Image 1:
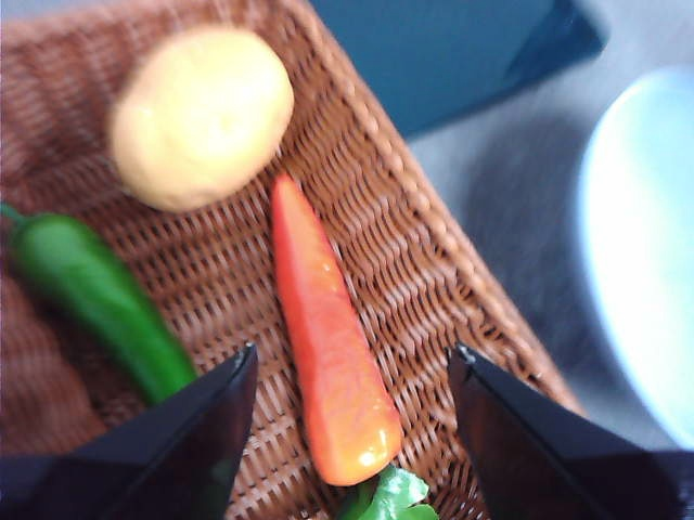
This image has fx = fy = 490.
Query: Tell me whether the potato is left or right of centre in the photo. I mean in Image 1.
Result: Left.
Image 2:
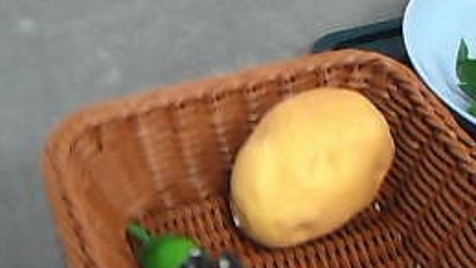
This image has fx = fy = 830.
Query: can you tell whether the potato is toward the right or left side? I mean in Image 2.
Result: Right.
